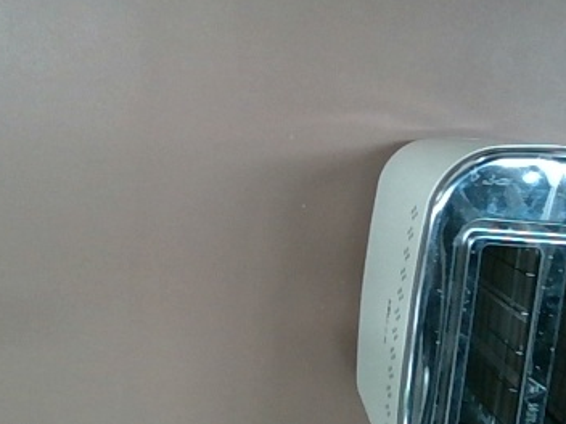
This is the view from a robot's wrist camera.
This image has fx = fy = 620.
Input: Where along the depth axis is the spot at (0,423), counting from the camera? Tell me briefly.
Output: Roughly 21.7 inches from the viewpoint.
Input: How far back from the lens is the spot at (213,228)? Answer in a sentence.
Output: The depth is 21.0 inches.
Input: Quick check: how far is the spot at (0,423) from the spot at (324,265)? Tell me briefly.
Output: Somewhere around 12.8 inches.
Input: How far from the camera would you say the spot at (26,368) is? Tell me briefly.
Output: About 21.5 inches.
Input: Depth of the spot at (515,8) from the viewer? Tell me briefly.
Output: Around 20.4 inches.
